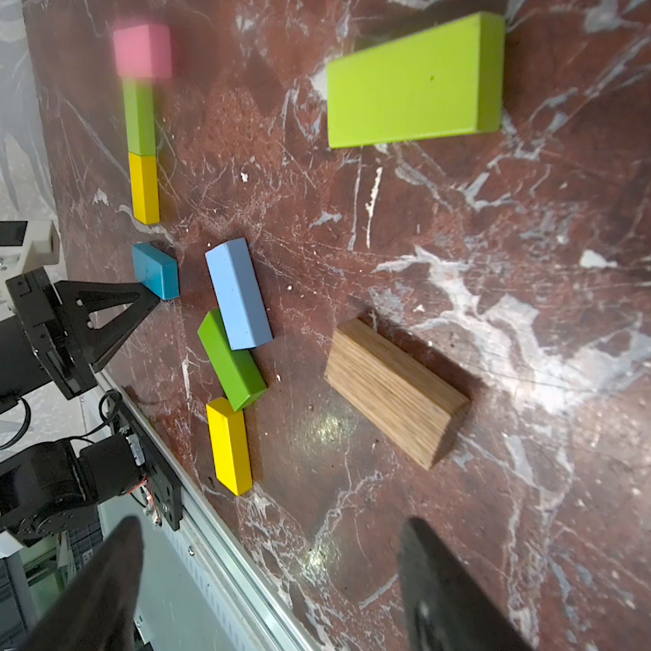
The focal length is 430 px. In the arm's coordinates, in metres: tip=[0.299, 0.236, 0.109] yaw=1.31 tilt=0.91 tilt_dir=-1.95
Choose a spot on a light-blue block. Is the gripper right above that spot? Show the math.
Light-blue block: pixel (229, 262)
Spot straight below the gripper: (497, 375)
Offset right in the picture ≈ -0.149 m
Offset up in the picture ≈ 0.005 m
Picture right, in the arm's axes = (cos(yaw), sin(yaw)) = (cos(1.31), sin(1.31)) = (0.258, 0.966)
Picture up, in the arm's axes = (-sin(yaw), cos(yaw)) = (-0.966, 0.258)
Move = offset right · picture right + offset up · picture up = -0.149 · (0.258, 0.966) + 0.005 · (-0.966, 0.258) = (-0.043, -0.143) m
New position = tip + move = (0.299, 0.236) + (-0.043, -0.143) = (0.256, 0.093) m
Length of the move = √((-0.043)² + (-0.143)²) = 0.149 m
Lined up (within 0.02 m)? 0.149 ≥ 0.02, so no
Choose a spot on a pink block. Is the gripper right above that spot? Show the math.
Pink block: pixel (140, 42)
Spot straight below the gripper: (497, 375)
Offset right in the picture ≈ -0.246 m
Offset up in the picture ≈ 0.121 m
Picture right, in the arm's axes = (cos(yaw), sin(yaw)) = (cos(1.31), sin(1.31)) = (0.258, 0.966)
Picture up, in the arm's axes = (-sin(yaw), cos(yaw)) = (-0.966, 0.258)
Move = offset right · picture right + offset up · picture up = -0.246 · (0.258, 0.966) + 0.121 · (-0.966, 0.258) = (-0.180, -0.206) m
New position = tip + move = (0.299, 0.236) + (-0.180, -0.206) = (0.119, 0.030) m
Length of the move = √((-0.180)² + (-0.206)²) = 0.274 m
Lined up (within 0.02 m)? 0.274 ≥ 0.02, so no
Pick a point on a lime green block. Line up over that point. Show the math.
Lime green block: pixel (420, 87)
Spot straight below the gripper: (497, 375)
Offset right in the picture ≈ -0.034 m
Offset up in the picture ≈ 0.089 m
Picture right, in the arm's axes = (cos(yaw), sin(yaw)) = (cos(1.31), sin(1.31)) = (0.258, 0.966)
Picture up, in the arm's axes = (-sin(yaw), cos(yaw)) = (-0.966, 0.258)
Move = offset right · picture right + offset up · picture up = -0.034 · (0.258, 0.966) + 0.089 · (-0.966, 0.258) = (-0.095, -0.010) m
New position = tip + move = (0.299, 0.236) + (-0.095, -0.010) = (0.204, 0.226) m
Length of the move = √((-0.095)² + (-0.010)²) = 0.096 m
Already lined up (within 0.02 m)? 0.096 ≥ 0.02, so no
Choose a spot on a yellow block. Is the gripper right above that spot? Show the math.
Yellow block: pixel (225, 418)
Spot straight below the gripper: (497, 375)
Offset right in the picture ≈ -0.163 m
Offset up in the picture ≈ -0.107 m
Picture right, in the arm's axes = (cos(yaw), sin(yaw)) = (cos(1.31), sin(1.31)) = (0.258, 0.966)
Picture up, in the arm's axes = (-sin(yaw), cos(yaw)) = (-0.966, 0.258)
Move = offset right · picture right + offset up · picture up = -0.163 · (0.258, 0.966) + (-0.107) · (-0.966, 0.258) = (0.061, -0.185) m
New position = tip + move = (0.299, 0.236) + (0.061, -0.185) = (0.360, 0.051) m
Length of the move = √(0.061² + (-0.185)²) = 0.195 m
Lined up (within 0.02 m)? 0.195 ≥ 0.02, so no
